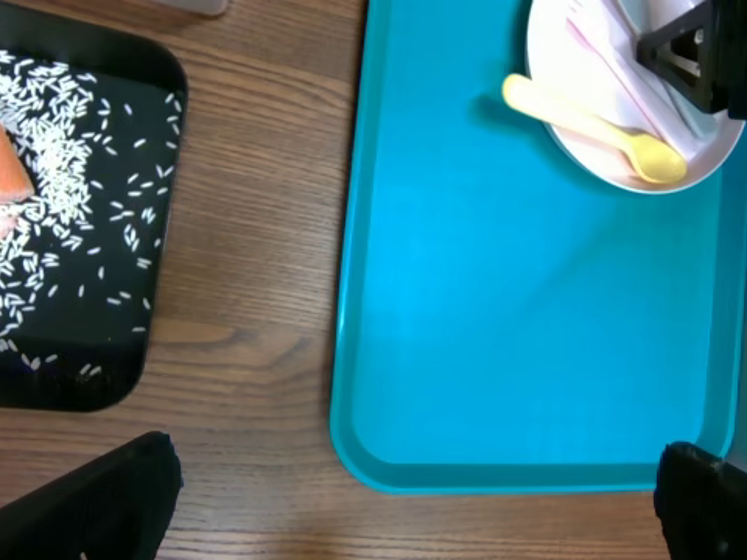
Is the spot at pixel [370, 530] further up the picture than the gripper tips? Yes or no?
No.
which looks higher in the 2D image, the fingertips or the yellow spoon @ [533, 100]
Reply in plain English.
In the 2D image, the yellow spoon @ [533, 100] appears higher than the fingertips.
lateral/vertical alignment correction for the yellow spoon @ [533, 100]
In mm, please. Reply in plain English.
Slide 70 mm to the right and 36 mm up.
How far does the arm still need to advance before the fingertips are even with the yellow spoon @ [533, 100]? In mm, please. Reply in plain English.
257 mm along the approach axis.
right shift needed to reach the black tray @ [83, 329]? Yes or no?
No.
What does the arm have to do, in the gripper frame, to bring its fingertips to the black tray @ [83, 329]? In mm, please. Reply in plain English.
The TCP reaches the black tray @ [83, 329] after a tool-frame translation of 183 mm to the left, 71 mm down and 163 mm forward.
